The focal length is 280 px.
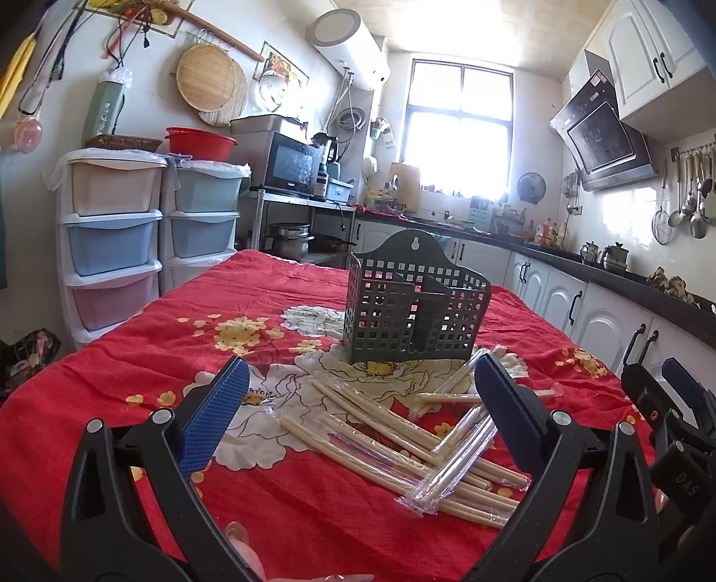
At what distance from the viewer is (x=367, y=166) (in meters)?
2.358

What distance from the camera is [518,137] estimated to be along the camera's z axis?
208.1 centimetres

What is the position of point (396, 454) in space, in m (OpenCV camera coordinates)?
(0.030, 0.130, 0.183)

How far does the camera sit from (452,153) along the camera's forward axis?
2401mm

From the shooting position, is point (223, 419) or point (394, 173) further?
point (394, 173)

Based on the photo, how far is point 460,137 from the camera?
2.347 metres

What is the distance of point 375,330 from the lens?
313mm

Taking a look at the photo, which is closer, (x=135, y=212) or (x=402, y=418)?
(x=402, y=418)

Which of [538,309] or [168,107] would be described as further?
[538,309]

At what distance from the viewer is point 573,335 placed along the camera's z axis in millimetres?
731

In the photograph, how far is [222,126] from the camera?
1.086 metres

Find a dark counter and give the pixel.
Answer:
(625, 286)

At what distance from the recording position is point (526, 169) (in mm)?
2105

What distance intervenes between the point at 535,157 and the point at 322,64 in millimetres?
2105

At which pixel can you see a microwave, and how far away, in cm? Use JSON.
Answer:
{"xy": [287, 164], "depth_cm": 116.1}

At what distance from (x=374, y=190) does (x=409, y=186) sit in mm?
337

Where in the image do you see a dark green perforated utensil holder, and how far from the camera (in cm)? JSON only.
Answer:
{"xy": [414, 305], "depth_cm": 32.7}

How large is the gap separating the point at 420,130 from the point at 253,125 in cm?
198.9

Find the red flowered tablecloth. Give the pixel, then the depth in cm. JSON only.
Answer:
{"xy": [134, 349], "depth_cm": 23.2}

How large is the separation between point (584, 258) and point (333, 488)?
1.655 meters

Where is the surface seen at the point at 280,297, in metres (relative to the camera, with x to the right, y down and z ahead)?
(-0.136, 0.021, 0.479)
